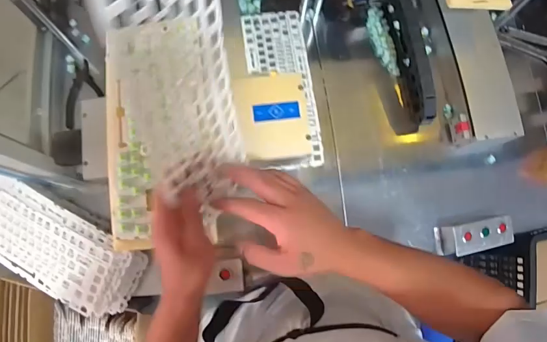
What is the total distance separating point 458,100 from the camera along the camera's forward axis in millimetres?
756

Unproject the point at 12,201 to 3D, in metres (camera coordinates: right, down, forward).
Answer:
(-0.484, 0.059, 0.630)

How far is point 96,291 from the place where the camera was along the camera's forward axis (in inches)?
24.05

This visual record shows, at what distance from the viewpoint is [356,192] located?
30.33 inches

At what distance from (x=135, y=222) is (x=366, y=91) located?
53.7cm

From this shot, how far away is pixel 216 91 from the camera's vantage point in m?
0.40

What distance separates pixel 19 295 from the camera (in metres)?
0.80

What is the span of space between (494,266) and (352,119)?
20.79 inches

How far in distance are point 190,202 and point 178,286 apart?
8.8cm

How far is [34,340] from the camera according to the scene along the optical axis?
809 millimetres

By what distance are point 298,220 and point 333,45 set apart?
0.53 metres

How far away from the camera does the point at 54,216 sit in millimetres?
633

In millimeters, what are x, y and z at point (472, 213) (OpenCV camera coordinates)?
(428, 92, 776)

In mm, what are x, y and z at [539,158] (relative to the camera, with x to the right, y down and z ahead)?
(652, -28, 816)

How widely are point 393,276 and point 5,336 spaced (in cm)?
92.7

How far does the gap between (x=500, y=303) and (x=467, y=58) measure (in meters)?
0.54

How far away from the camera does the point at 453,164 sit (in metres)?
0.80

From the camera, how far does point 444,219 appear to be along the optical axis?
77.0cm
